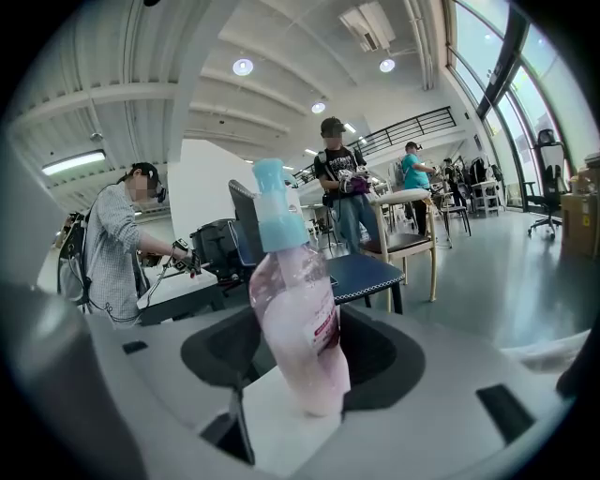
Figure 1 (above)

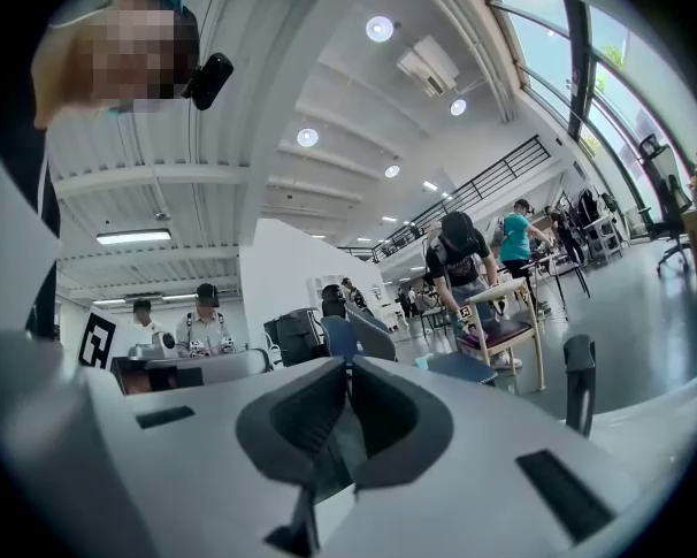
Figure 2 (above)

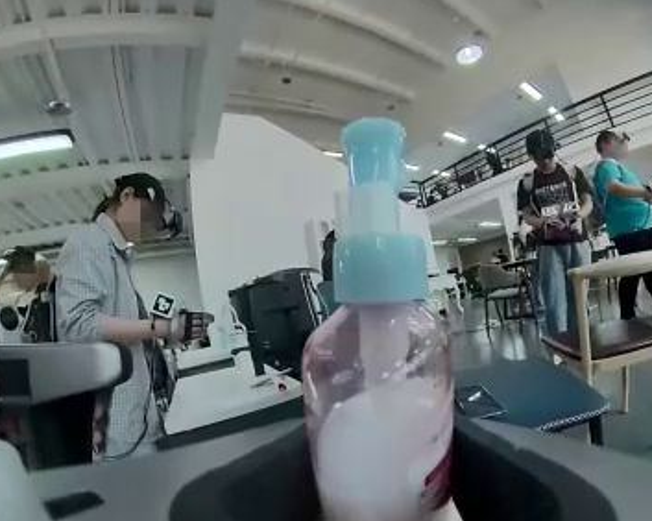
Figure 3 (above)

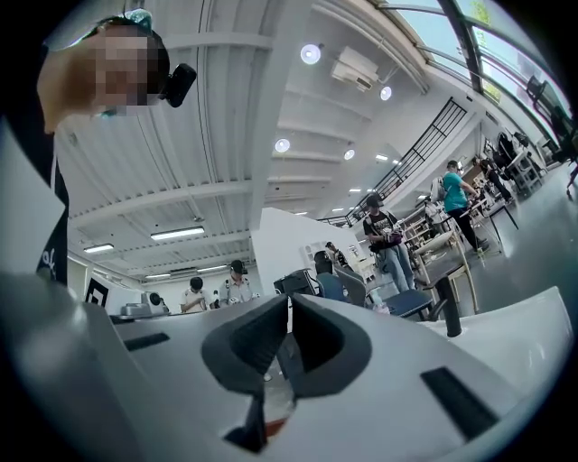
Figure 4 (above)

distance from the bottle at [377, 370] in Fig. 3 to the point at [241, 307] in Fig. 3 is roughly 290 centimetres
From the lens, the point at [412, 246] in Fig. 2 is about 596 centimetres away.
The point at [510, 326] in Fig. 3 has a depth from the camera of 275 centimetres.
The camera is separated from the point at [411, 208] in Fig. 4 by 525 centimetres.
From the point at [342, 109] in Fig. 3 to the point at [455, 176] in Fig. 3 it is 344 centimetres.
